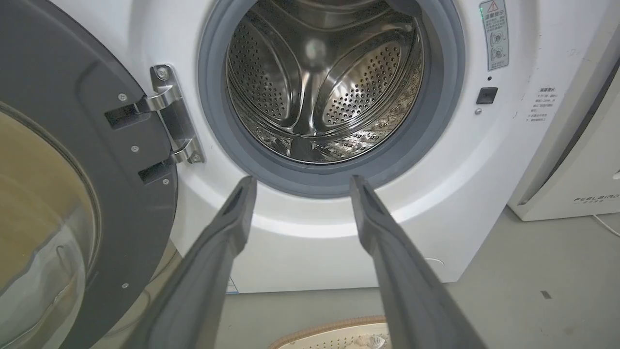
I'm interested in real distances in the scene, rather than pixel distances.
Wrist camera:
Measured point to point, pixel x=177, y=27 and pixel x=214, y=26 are 4.2 cm apart.
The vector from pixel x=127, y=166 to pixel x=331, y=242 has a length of 34.4 cm.
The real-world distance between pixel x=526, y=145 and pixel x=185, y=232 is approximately 57.1 cm.
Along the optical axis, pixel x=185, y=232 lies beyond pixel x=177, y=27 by 17.1 cm.
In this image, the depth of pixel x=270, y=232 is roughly 43.5 cm.
